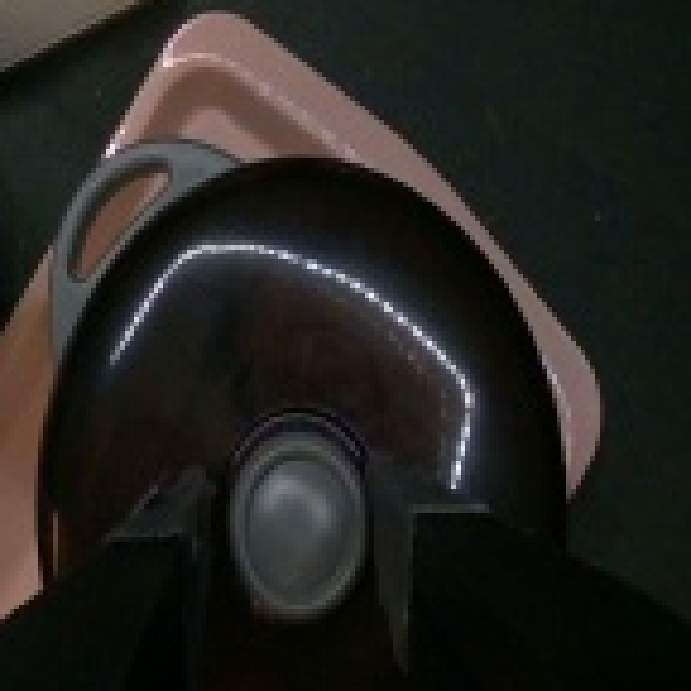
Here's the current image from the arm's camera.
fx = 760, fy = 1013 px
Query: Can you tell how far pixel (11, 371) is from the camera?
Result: 245mm
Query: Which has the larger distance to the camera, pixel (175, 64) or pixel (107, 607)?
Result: Pixel (175, 64)
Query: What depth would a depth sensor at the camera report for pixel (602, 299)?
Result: 248mm
